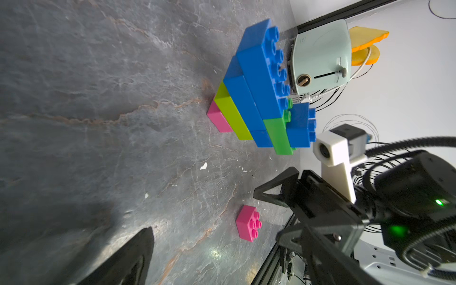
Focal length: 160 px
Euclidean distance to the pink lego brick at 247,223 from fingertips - 13 cm
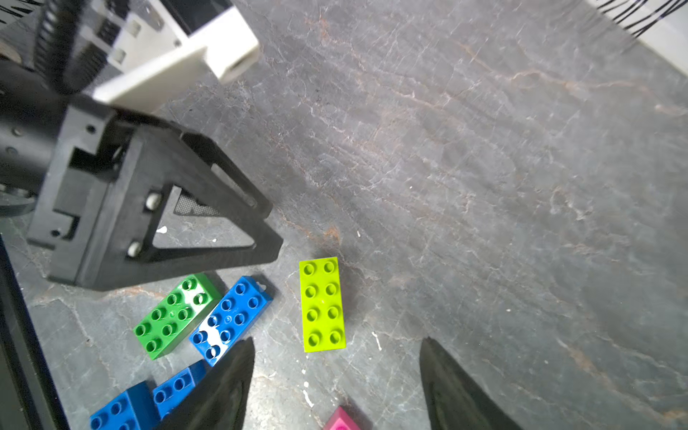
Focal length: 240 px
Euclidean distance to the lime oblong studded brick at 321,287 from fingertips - 10 cm
